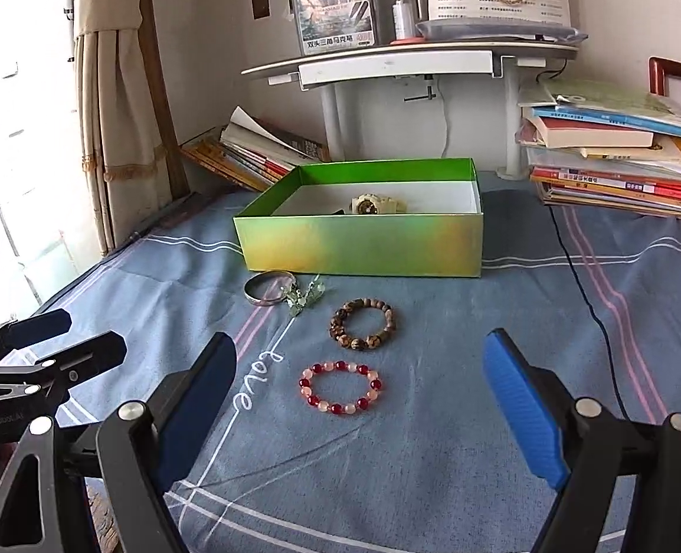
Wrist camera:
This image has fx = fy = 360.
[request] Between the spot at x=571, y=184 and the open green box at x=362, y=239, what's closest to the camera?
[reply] open green box at x=362, y=239
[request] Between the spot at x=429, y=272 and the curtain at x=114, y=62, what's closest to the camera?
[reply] spot at x=429, y=272
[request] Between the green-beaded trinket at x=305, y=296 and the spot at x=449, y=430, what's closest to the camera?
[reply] spot at x=449, y=430
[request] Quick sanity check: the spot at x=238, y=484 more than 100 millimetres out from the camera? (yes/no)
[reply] yes
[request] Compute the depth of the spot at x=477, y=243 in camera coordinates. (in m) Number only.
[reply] 0.338
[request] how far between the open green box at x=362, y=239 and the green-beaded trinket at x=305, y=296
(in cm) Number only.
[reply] 8.4
